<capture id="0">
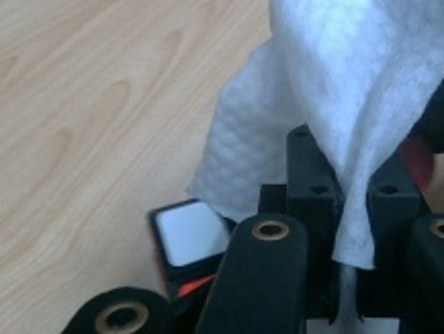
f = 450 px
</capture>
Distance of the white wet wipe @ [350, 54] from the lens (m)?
Roughly 0.084 m.
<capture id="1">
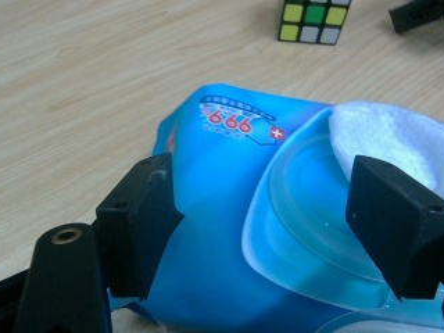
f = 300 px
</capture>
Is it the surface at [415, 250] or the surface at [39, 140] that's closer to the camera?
The surface at [415, 250].
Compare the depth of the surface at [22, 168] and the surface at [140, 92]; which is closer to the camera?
The surface at [22, 168].
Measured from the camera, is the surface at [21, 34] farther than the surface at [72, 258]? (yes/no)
Yes.
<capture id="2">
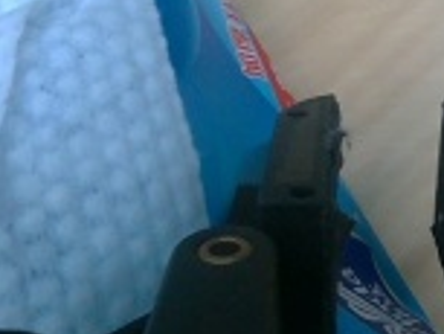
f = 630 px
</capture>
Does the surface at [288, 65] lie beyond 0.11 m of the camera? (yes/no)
Yes.
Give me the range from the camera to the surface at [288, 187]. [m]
Roughly 0.078 m.
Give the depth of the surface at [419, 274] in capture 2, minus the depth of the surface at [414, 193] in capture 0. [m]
0.054 m.
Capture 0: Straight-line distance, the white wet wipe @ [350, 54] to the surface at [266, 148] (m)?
Roughly 0.041 m.
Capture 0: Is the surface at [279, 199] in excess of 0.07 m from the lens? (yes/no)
Yes.
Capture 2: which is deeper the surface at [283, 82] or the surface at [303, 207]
The surface at [283, 82].
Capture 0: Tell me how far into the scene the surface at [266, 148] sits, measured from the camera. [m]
Roughly 0.119 m.
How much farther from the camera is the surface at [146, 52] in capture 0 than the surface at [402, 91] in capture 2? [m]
0.122 m.
